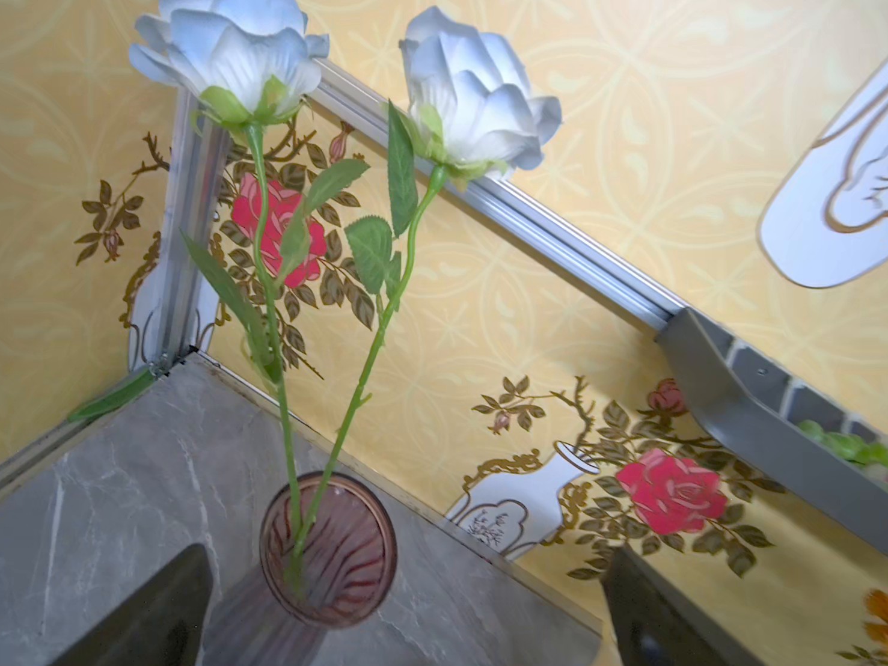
* **gripper tip distance to the purple vase at pixel (x=252, y=653) (mm):** 314
